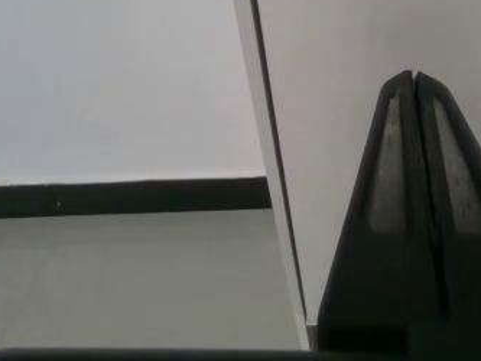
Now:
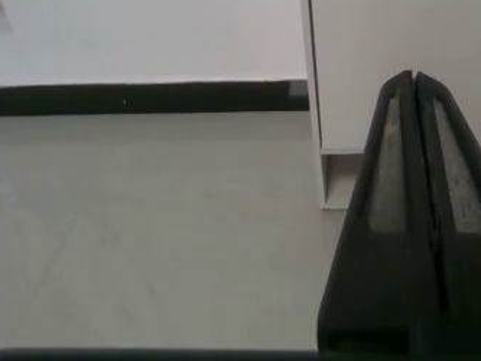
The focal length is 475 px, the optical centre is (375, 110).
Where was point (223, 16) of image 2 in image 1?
[175, 107]
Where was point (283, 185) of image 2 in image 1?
[256, 330]
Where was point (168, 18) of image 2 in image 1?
[103, 109]
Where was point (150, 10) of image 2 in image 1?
[79, 101]
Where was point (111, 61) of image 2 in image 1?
[36, 158]
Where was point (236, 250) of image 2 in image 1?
out of view
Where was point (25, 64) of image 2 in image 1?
out of view
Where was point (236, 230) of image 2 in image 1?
out of view
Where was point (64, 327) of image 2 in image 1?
out of view
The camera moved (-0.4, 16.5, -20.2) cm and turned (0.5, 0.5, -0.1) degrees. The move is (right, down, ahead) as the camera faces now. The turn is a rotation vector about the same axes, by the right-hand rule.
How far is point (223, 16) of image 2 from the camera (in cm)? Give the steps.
Match in image 1: (175, 107)
Lens distortion: small
Corrected for the turn = (175, 107) rotated by (-0.5, -0.5, 0.1) degrees = (170, 111)
Disparity in y = 111 - 16 = 95 px
Pixels from centre = 111 - 110 = 1 px
Depth = (focal length · move down - pixels from centre · move ahead) / disparity = (475 · 16.5 - 1 · (-20.2)) / 95 = (7837.5 - (-20.2)) / 95 = 7857.7 / 95 = 82.7 cm
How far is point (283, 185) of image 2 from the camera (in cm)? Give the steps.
Match in image 1: (256, 330)
Lens distortion: small
Corrected for the turn = (256, 330) rotated by (-0.5, -0.5, 0.1) degrees = (251, 335)
Disparity in y = 335 - 185 = 150 px
Pixels from centre = 335 - 110 = 225 px
Depth = (focal length · move down - pixels from centre · move ahead) / disparity = (475 · 16.5 - 225 · (-20.2)) / 150 = (7837.5 - (-4545)) / 150 = 12382.5 / 150 = 82.5 cm
